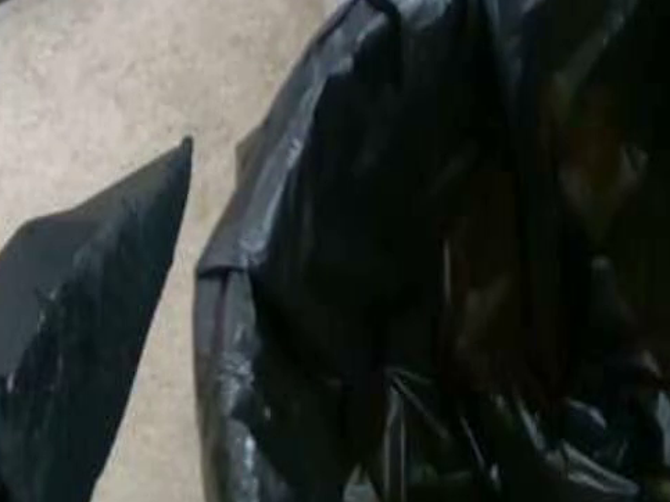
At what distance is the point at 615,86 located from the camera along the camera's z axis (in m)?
0.27

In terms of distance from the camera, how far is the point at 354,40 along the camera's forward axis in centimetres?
24.4

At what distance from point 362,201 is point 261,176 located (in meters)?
0.06

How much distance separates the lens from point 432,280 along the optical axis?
33.6cm

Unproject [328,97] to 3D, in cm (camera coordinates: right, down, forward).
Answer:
(-0.2, -4.1, 24.0)

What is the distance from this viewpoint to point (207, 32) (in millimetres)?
612

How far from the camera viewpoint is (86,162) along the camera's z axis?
1.854 ft

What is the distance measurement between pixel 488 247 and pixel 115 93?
1.262 feet

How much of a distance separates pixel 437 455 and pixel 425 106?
6.03 inches

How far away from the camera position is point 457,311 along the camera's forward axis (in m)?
0.35

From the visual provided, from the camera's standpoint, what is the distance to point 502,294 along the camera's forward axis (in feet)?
1.12

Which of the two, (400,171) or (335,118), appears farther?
(400,171)

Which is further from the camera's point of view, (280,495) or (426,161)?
(426,161)

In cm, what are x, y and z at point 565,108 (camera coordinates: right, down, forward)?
(10.0, -4.6, 27.9)

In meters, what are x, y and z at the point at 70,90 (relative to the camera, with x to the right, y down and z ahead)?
(-0.225, -0.105, 0.597)

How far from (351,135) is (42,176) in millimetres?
392

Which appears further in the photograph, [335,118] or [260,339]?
[335,118]

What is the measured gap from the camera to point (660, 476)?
32.9cm

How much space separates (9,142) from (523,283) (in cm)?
44.7

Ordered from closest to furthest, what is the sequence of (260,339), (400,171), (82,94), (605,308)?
(260,339) → (400,171) → (605,308) → (82,94)

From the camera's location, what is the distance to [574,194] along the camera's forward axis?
0.988ft

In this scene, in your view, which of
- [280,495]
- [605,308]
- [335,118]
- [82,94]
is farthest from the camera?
[82,94]

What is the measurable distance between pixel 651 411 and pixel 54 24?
553mm
